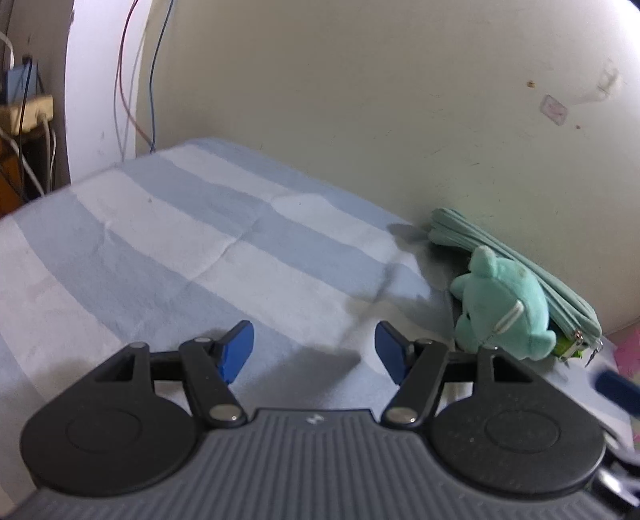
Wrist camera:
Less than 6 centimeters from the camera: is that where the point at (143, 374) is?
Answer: No.
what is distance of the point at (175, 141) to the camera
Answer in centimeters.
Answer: Approx. 40.0 centimeters.
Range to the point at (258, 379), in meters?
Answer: Approx. 0.145 meters.
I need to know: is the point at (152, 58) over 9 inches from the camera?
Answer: Yes.
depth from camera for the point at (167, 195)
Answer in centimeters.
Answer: Approx. 24.4 centimeters.
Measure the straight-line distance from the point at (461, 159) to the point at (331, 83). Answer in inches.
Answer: Approx. 6.6 inches.
